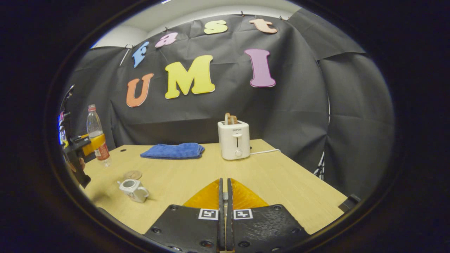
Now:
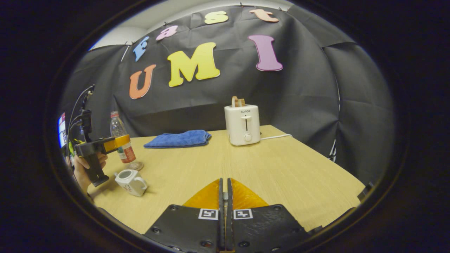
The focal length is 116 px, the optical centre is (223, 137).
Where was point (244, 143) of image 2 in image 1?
[235, 158]
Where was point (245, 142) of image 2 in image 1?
[236, 157]
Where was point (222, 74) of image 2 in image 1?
[217, 90]
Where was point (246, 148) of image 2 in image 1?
[236, 162]
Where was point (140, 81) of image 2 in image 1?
[137, 89]
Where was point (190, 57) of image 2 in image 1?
[187, 69]
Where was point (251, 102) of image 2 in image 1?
[243, 119]
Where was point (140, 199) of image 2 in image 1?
[142, 204]
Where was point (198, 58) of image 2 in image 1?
[195, 71]
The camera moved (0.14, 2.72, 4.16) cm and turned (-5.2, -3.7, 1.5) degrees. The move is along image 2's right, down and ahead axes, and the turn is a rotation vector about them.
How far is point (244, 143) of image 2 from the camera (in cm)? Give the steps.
Match in image 1: (235, 158)
Lens distortion: small
With the camera's turn undone = (235, 158) rotated by (5.2, 3.7, -1.5) degrees = (243, 147)
Parallax in y = 147 - 143 = 4 px, too small to triangulate
Depth ≈ 47.4 cm
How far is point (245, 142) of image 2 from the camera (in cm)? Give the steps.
Match in image 1: (236, 157)
Lens distortion: small
With the camera's turn undone = (236, 157) rotated by (5.2, 3.7, -1.5) degrees = (244, 146)
Parallax in y = 146 - 142 = 4 px, too small to triangulate
Depth ≈ 47.2 cm
